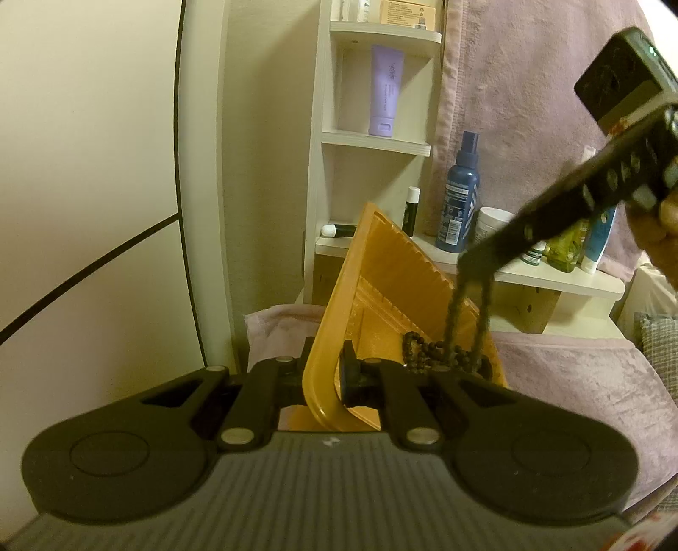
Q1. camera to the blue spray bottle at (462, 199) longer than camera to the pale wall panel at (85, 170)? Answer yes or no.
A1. Yes.

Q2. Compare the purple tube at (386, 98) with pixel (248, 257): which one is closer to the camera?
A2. The purple tube at (386, 98).

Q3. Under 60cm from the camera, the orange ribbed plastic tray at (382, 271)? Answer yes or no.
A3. Yes.

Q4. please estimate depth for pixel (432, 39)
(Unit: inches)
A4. 9.3in.

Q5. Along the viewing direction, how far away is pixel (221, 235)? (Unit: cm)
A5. 44.3cm.

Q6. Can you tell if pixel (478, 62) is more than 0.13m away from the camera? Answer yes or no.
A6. Yes.

